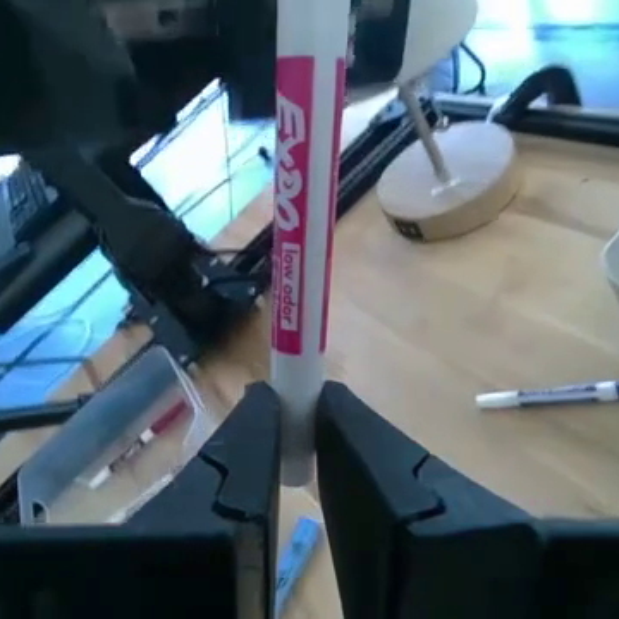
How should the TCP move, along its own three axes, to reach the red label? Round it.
0 centimeters left, 4 centimeters up and 1 centimeter back in the gripper frame.
